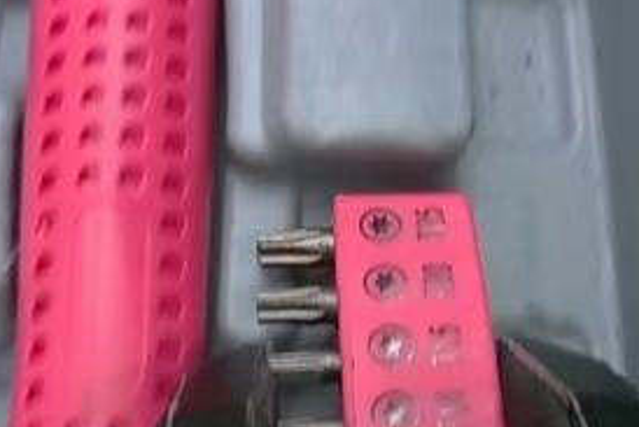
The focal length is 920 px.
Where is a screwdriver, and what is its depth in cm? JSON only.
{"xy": [117, 150], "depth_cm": 9.9}
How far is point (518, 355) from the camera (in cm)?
9.0
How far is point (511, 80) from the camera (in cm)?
11.8
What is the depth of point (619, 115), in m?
0.115
